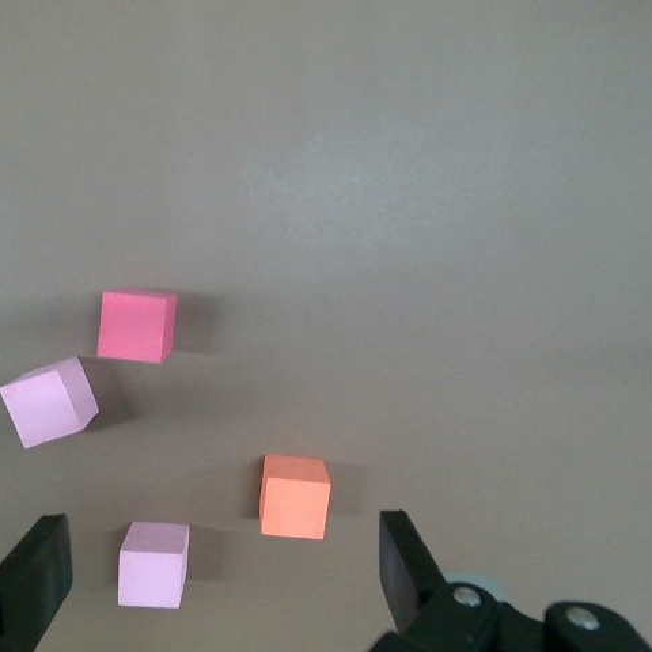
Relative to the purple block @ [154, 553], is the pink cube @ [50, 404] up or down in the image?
Up.

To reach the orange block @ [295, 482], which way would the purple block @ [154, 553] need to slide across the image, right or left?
Right.

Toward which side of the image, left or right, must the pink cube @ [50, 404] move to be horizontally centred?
Right.

